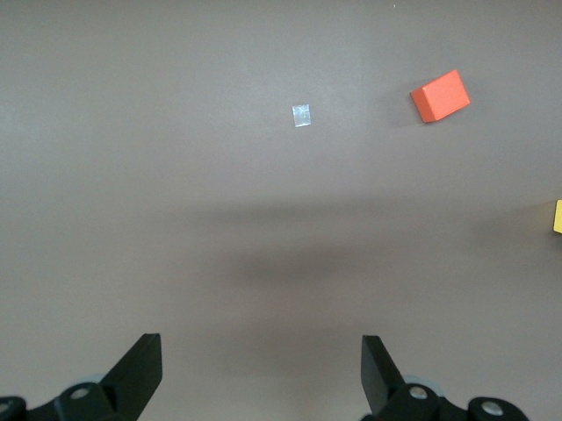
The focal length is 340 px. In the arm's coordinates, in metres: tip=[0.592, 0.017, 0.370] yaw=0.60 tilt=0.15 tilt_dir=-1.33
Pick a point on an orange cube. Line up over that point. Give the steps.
Orange cube: pixel (443, 96)
Spot straight below the gripper: (289, 199)
Offset right in the image ~ 0.211 m
Offset up in the image ~ 0.147 m
Image right, in the arm's axes = (cos(yaw), sin(yaw)) = (cos(0.60), sin(0.60)) = (0.825, 0.565)
Image up, in the arm's axes = (-sin(yaw), cos(yaw)) = (-0.565, 0.825)
Move = offset right * image right + offset up * image up = 0.211 * (0.825, 0.565) + 0.147 * (-0.565, 0.825) = (0.091, 0.240) m
Target = tip + move = (0.592, 0.017) + (0.091, 0.240) = (0.683, 0.257) m
Length of the move = sqrt(0.091**2 + 0.240**2) = 0.257 m
Lined up before the move (within 0.02 m)? 0.257 >= 0.02, so no
